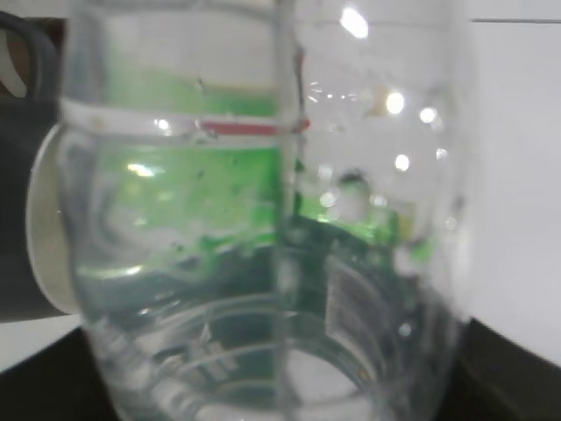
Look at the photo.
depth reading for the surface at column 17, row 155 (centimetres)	12.8
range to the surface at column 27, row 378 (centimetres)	6.5
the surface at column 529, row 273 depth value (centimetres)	29.9
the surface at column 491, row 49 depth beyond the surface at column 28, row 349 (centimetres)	8.0
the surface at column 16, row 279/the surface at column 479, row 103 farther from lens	surface at column 479, row 103
